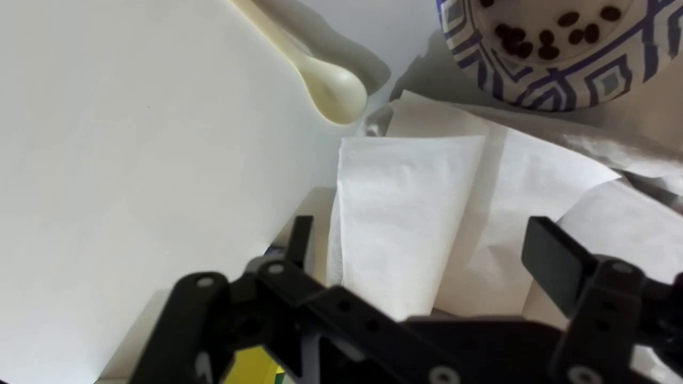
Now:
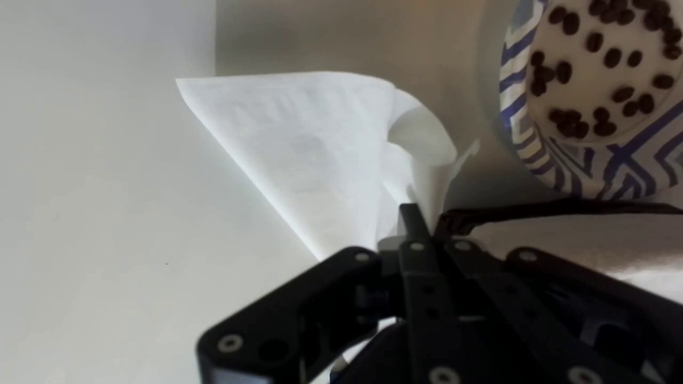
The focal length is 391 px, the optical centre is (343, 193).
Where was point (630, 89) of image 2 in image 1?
[576, 15]
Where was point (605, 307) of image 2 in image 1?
on the gripper
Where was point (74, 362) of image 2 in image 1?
[66, 184]
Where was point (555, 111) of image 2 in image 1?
[501, 25]
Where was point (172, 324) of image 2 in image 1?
[146, 167]
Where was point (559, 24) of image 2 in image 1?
out of view
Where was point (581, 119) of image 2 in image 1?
[526, 39]
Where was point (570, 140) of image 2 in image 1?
[512, 57]
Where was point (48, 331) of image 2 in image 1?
[51, 150]
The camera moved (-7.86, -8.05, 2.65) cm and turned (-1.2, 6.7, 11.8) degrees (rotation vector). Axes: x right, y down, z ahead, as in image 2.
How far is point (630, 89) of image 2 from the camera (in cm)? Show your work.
Match in image 1: (576, 15)
Lens distortion: small
With the camera's turn undone = (576, 15) rotated by (1.2, -6.7, -11.8) degrees = (481, -23)
Disparity in x = 481 - 630 = -149 px
Pixels from centre = 481 - 343 = 138 px
Depth = (focal length * move right - pixels from centre * move ahead) / disparity = (391 * (-7.86) - 138 * 2.65) / (-149) = (-3073.26 - 365.7) / (-149) = -3438.96 / (-149) = 23.1 cm
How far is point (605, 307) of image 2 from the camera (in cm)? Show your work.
Match in image 1: it moves with the camera, so can't triangulate
Depth by eye ~ 10.0 cm
